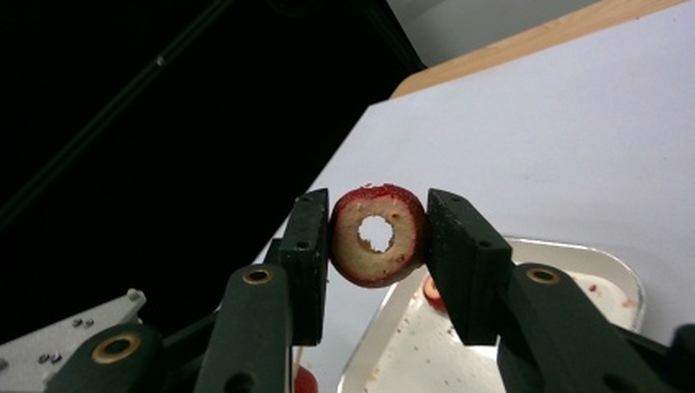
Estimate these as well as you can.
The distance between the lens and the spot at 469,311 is 7 centimeters.
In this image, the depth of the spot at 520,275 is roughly 7 centimeters.
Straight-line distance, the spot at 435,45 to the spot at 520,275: 189 centimeters.
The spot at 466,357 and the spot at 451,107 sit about 31 centimeters from each other.
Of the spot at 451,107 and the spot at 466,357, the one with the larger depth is the spot at 451,107.
